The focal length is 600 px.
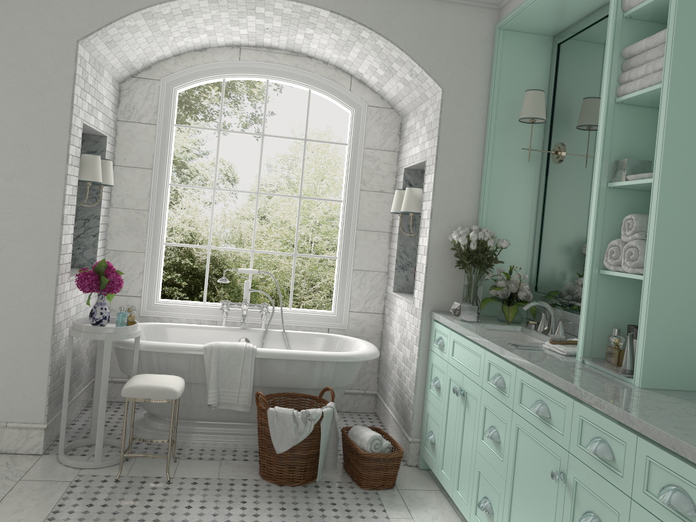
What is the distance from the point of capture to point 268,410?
3.83m

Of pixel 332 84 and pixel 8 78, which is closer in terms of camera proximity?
pixel 8 78

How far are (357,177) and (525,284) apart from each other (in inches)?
77.7

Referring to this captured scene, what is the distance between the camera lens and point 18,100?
3.92 metres

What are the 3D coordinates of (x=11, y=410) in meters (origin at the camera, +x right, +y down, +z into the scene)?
(-2.22, 1.15, 3.96)

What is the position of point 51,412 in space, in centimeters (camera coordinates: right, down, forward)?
(-201, 120, 408)

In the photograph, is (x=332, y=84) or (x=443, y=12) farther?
(x=332, y=84)

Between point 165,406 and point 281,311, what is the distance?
1248 millimetres

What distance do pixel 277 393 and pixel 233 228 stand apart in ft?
21.0

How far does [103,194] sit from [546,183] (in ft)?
11.4

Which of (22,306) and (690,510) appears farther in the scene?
(22,306)

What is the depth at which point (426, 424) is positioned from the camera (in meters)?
4.26

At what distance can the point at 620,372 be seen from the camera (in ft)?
8.61

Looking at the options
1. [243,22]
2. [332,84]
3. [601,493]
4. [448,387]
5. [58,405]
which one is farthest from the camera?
[332,84]

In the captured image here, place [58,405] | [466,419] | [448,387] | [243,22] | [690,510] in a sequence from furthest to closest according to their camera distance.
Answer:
[243,22]
[58,405]
[448,387]
[466,419]
[690,510]

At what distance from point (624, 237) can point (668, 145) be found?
476 mm

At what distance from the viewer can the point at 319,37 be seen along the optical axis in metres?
4.80

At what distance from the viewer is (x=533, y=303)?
3.67 metres

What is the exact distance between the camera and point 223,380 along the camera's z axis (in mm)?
4223

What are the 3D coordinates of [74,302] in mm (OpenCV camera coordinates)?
(-1993, 484, 4388)

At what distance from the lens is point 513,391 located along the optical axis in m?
2.94

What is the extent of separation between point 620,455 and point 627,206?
50.2 inches

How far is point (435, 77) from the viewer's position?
4337mm
